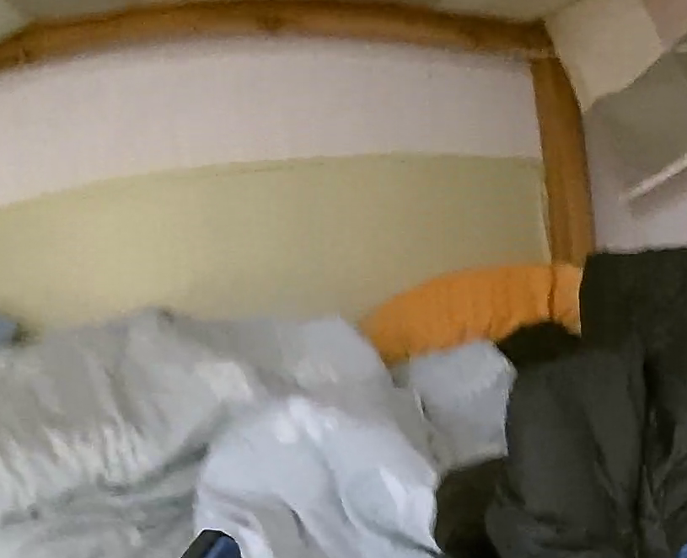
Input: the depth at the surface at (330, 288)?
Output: About 39.3 inches.
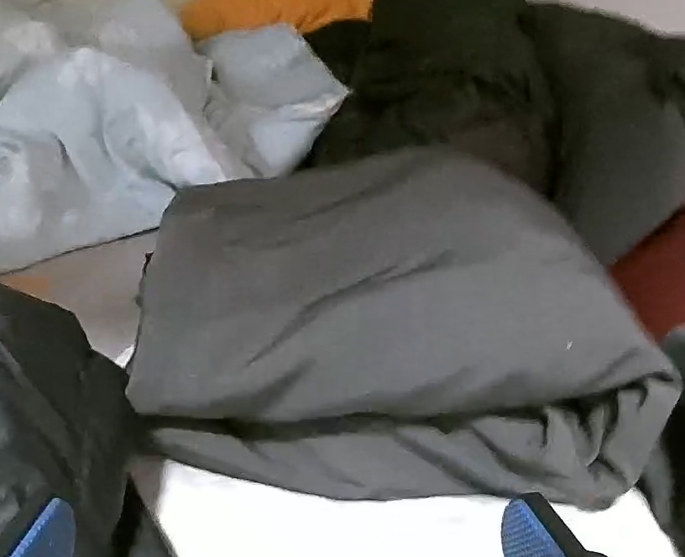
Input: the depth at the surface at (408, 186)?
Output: About 11.8 inches.
